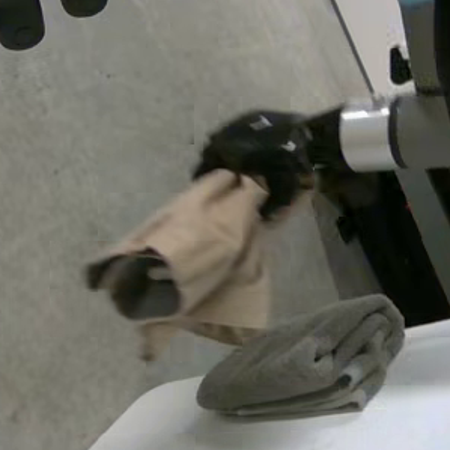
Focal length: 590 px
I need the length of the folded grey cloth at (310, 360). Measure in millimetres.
It's 240 millimetres long.
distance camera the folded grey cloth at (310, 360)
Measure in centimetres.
It's about 60.4 centimetres away.
